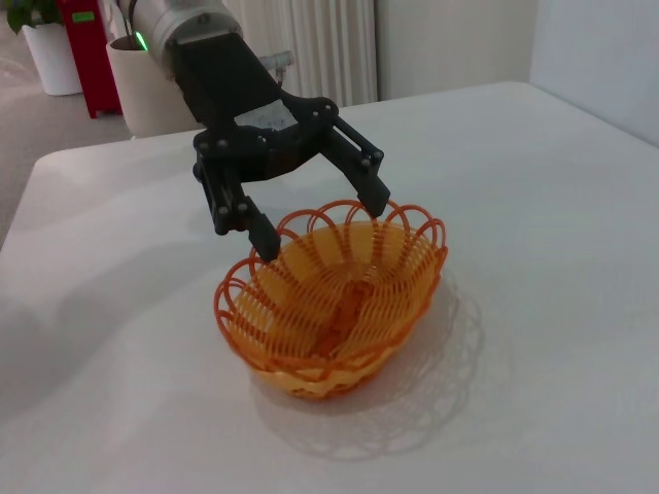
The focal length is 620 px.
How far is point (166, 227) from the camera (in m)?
0.527
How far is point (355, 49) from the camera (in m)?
1.656
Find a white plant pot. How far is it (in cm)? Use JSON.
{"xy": [46, 53], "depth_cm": 253.9}
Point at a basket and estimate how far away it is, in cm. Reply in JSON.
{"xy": [340, 310], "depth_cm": 39.2}
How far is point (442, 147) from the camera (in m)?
0.630
